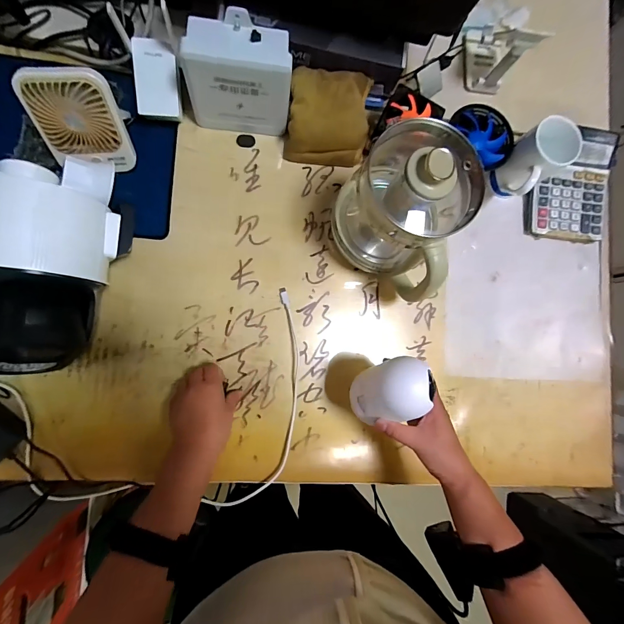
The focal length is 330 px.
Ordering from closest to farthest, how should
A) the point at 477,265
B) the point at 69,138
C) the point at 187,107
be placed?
1. the point at 69,138
2. the point at 187,107
3. the point at 477,265

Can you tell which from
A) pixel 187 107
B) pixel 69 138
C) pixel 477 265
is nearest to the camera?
pixel 69 138

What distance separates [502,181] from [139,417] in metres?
0.66

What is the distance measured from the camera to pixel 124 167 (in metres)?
0.47

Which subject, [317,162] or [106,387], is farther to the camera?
[317,162]

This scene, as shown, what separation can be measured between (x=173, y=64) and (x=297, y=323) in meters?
0.39

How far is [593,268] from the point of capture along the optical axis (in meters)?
0.58

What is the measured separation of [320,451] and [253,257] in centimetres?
31.1

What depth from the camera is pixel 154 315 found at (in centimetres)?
47.8

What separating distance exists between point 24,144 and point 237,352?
1.362 ft

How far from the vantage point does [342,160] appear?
1.669 ft

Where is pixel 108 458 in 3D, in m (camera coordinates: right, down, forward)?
(-0.278, 0.199, 0.454)

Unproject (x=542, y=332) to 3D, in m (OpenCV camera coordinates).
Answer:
(0.390, 0.034, 0.566)

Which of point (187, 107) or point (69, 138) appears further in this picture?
point (187, 107)

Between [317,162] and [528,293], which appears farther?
[528,293]

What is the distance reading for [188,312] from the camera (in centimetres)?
48.9

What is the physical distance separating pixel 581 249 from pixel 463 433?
378mm

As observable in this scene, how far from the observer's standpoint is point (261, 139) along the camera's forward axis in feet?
1.72

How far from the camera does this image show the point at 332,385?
50.3cm

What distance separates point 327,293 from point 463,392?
0.27 meters

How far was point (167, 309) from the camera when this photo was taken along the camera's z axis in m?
0.48

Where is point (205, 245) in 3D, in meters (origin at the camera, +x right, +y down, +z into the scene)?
(-0.160, -0.100, 0.499)

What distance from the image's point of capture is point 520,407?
0.55m
